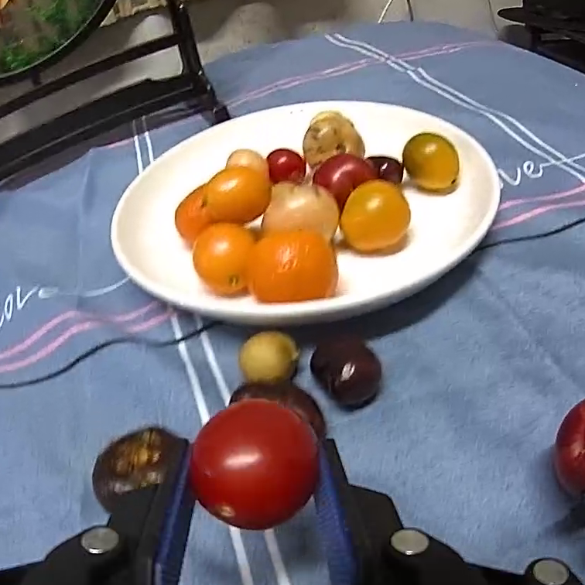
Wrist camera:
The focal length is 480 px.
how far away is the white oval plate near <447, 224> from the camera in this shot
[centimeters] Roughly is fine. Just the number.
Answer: 27
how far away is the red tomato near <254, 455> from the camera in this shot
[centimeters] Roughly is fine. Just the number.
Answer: 10
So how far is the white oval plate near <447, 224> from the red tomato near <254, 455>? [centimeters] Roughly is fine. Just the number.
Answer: 23
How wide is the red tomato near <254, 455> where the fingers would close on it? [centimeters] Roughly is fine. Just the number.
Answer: 3
